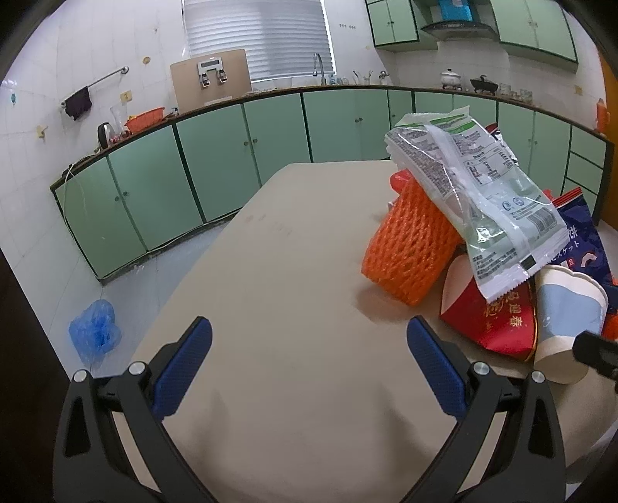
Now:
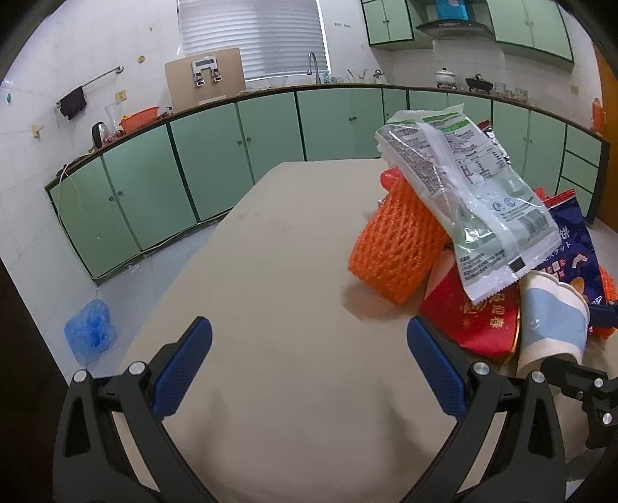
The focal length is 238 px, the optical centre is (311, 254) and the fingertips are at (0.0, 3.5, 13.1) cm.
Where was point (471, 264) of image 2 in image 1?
[484, 263]
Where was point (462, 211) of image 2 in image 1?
[472, 211]
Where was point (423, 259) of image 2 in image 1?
[436, 259]
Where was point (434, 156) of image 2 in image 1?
[443, 158]
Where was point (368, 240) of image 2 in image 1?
[381, 243]
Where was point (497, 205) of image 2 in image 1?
[506, 205]
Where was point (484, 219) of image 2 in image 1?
[495, 219]
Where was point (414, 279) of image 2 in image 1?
[427, 280]
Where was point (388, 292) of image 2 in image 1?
[402, 294]
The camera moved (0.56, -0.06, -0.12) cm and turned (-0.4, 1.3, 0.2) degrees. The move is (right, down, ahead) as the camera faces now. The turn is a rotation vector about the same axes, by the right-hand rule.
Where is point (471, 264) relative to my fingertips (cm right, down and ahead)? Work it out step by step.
In image 1: (484, 263)
Lens distortion: too large to triangulate
Depth by eye ≈ 14.1 cm
Right of the camera ≈ 11.4 cm
Down from the camera ≈ 0.7 cm
Offset = (right, down, depth) − fingertips = (11.4, 0.7, 14.1) − (0.0, 3.5, 13.1) = (11.4, -2.8, 1.0) cm
If I closed now, would that point be between the fingertips? no
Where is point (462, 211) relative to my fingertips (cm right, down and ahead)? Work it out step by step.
In image 1: (472, 211)
Lens distortion: too large to triangulate
Depth by eye ≈ 15.7 cm
Right of the camera ≈ 11.8 cm
Down from the camera ≈ -3.4 cm
Offset = (right, down, depth) − fingertips = (11.8, -3.4, 15.7) − (0.0, 3.5, 13.1) = (11.8, -6.9, 2.6) cm
If I closed now, would that point be between the fingertips? no
